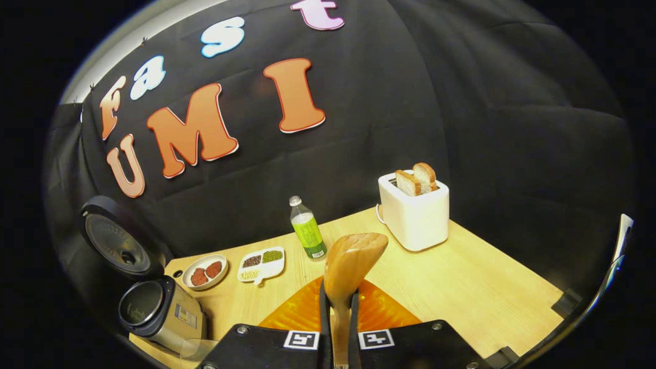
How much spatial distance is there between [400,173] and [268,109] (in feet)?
1.643

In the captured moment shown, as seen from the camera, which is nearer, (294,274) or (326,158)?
(294,274)

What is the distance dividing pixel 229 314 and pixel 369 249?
0.509 meters

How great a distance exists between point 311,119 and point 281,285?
0.607m

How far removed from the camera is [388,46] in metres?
0.600

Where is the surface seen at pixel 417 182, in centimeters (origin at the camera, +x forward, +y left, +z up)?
(38.7, -18.6, 0.5)

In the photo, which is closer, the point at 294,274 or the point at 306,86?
the point at 294,274

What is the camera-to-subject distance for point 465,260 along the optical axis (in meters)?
0.334

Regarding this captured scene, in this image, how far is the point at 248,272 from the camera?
20.50 inches

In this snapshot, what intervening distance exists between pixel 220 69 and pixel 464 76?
2.939 feet

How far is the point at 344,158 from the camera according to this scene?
2.398 feet

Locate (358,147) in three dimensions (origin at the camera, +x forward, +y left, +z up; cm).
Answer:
(72.4, -11.3, 15.6)

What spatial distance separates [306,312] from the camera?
8.3 cm

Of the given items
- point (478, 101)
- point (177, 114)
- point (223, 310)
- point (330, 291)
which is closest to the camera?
point (330, 291)

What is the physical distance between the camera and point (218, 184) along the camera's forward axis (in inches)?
26.91

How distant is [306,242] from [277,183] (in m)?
0.303

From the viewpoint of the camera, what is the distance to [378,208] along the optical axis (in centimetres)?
72.9

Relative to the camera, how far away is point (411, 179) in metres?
0.401

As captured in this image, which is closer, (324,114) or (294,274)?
(294,274)

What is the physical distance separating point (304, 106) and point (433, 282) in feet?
2.296

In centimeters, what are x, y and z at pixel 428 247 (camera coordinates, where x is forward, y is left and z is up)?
(43.0, -25.0, -17.9)

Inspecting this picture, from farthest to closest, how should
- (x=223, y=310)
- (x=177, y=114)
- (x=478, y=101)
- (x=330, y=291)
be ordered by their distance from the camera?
(x=177, y=114) > (x=478, y=101) > (x=223, y=310) > (x=330, y=291)

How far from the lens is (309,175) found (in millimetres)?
732
